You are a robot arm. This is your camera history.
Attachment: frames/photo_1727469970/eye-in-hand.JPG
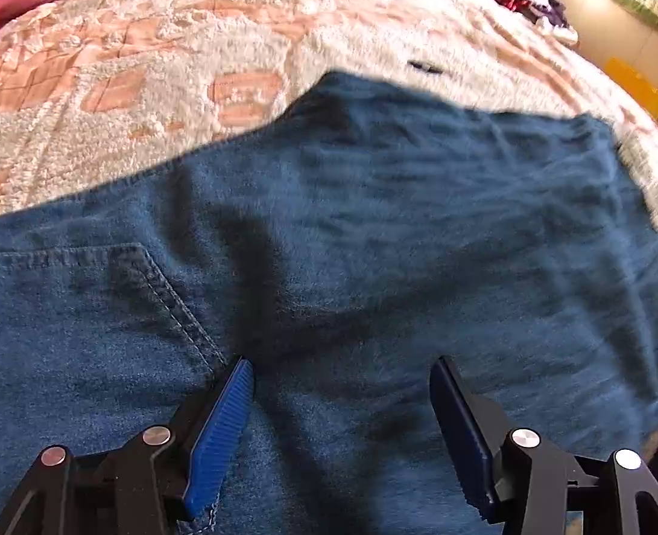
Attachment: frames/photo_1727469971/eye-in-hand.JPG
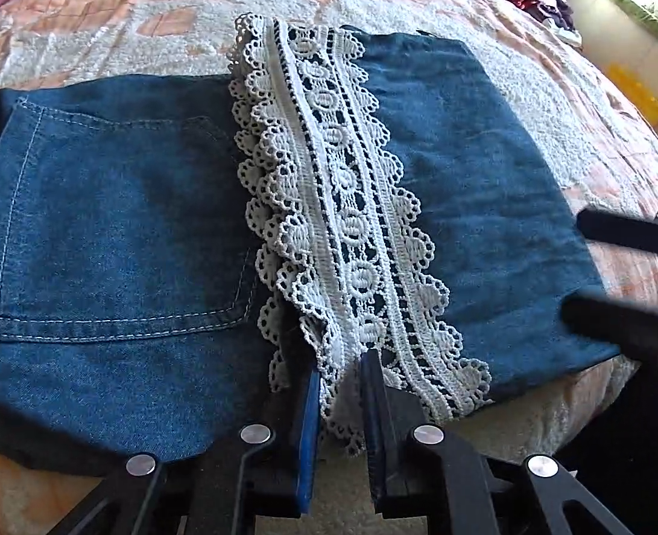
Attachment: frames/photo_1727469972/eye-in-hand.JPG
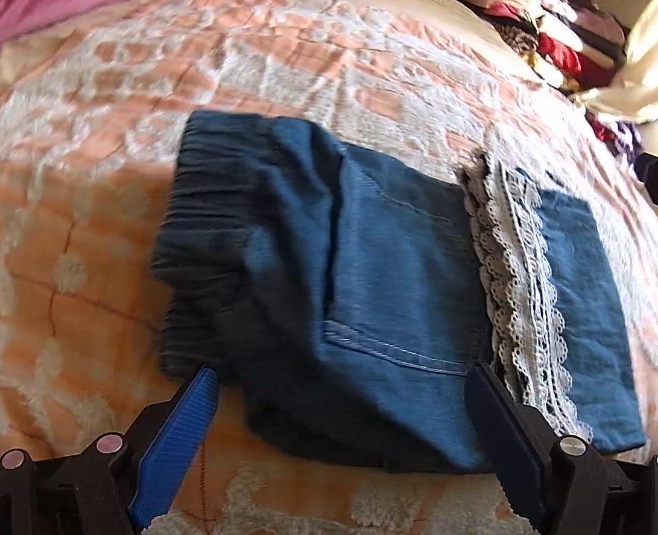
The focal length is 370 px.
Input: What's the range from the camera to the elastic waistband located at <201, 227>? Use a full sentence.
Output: The distance from the camera to the elastic waistband located at <201, 227> is 125 mm.
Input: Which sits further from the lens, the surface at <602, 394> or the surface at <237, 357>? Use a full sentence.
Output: Given the surface at <237, 357> and the surface at <602, 394>, the farther one from the lens is the surface at <602, 394>.
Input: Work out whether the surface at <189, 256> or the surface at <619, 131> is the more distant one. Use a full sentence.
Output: From the camera's viewpoint, the farther of the surface at <189, 256> and the surface at <619, 131> is the surface at <619, 131>.
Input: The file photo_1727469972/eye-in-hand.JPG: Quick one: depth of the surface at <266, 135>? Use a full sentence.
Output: The surface at <266, 135> has a depth from the camera of 144 mm.
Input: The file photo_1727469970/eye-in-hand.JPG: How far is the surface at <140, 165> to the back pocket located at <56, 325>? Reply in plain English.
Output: Straight-line distance, the surface at <140, 165> to the back pocket located at <56, 325>: 95 mm.
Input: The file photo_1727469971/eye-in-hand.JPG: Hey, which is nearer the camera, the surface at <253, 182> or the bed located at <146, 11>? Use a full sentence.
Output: Between the surface at <253, 182> and the bed located at <146, 11>, the lens is nearest to the surface at <253, 182>.
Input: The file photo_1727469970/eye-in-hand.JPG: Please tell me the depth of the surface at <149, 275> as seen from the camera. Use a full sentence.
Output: The z-distance from the camera to the surface at <149, 275> is 119 mm.
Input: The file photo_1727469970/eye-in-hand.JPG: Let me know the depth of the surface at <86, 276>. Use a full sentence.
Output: Seen from the camera, the surface at <86, 276> lies at a depth of 111 mm.
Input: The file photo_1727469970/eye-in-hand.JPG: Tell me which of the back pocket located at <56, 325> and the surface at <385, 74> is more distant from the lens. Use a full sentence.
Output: Of the back pocket located at <56, 325> and the surface at <385, 74>, the more remote from the camera is the surface at <385, 74>.
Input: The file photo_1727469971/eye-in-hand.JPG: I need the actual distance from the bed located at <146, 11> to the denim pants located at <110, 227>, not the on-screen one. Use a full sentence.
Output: The bed located at <146, 11> and the denim pants located at <110, 227> are 247 mm apart.
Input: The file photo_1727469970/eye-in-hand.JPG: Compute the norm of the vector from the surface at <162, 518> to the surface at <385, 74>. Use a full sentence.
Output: Between the surface at <162, 518> and the surface at <385, 74>, the distance is 282 mm.
